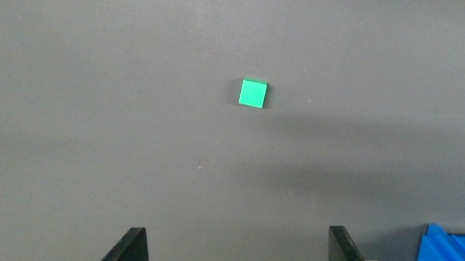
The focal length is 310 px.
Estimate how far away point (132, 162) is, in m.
0.521
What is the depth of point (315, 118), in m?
0.495
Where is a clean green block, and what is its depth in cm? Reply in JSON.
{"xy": [253, 90], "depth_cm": 46.3}
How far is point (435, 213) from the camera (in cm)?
53.1
